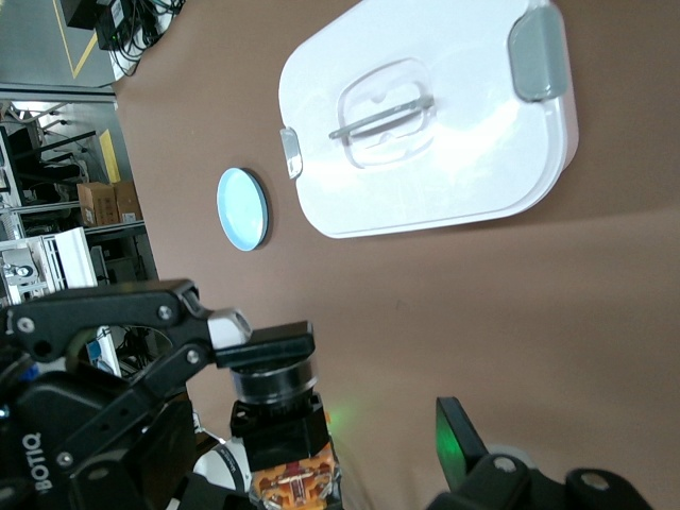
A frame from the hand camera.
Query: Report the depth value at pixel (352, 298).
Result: About 0.739 metres.
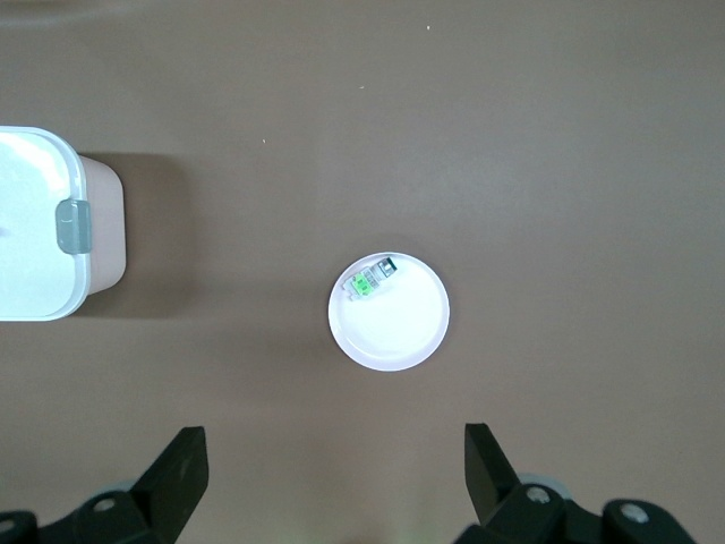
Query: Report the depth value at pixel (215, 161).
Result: About 0.667 metres.
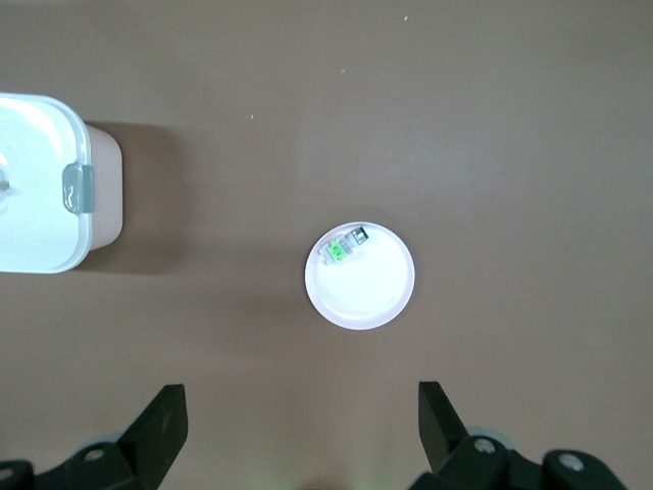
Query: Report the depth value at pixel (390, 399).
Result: About 0.711 metres.
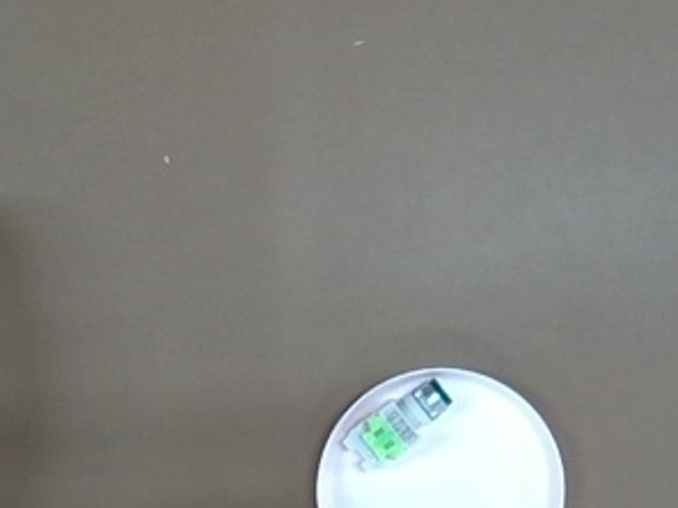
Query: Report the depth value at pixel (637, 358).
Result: About 0.655 metres.
